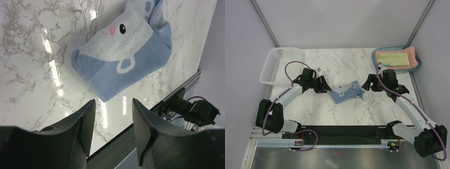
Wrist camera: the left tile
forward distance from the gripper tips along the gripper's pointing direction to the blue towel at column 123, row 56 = 97 millimeters
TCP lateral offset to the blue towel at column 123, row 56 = 16 millimeters right
